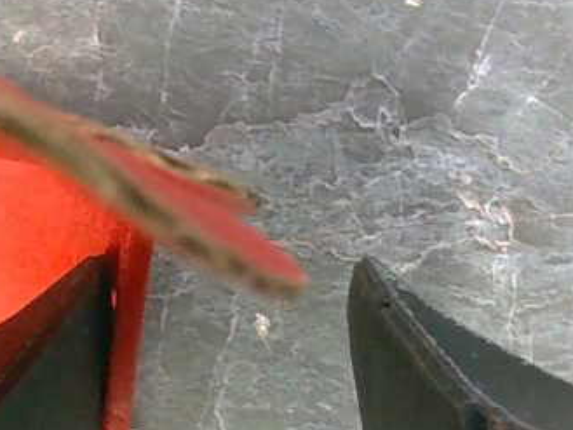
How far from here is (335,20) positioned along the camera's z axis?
0.500ft

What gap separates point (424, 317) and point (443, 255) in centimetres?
5.2

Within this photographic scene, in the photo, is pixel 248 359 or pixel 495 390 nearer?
pixel 495 390

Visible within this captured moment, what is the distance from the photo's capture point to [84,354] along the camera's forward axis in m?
0.113

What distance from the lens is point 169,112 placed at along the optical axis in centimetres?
15.5

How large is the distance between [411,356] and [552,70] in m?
0.085

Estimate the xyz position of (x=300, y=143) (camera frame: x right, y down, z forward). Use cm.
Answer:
(0.3, -1.5, 15.6)

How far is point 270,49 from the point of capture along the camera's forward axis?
0.502 feet

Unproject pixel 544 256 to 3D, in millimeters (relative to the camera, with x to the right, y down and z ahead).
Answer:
(54, 9, 161)

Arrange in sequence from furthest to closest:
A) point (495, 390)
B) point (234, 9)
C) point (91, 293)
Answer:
point (234, 9), point (91, 293), point (495, 390)

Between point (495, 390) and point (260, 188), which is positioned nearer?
point (495, 390)

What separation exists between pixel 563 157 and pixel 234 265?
0.072 meters

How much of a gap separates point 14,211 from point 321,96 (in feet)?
0.225

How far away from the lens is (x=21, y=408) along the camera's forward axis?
82 millimetres

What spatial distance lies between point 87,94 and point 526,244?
97 mm

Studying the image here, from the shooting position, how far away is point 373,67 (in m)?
0.154

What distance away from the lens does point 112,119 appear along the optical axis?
0.507 ft

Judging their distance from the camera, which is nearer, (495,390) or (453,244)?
(495,390)

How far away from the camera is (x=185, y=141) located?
0.511ft

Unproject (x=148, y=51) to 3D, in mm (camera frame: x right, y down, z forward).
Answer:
(-28, -34, 152)

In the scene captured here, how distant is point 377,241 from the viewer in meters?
0.160

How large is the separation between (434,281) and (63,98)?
8.7 cm

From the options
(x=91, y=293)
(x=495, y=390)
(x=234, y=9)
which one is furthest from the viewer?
(x=234, y=9)
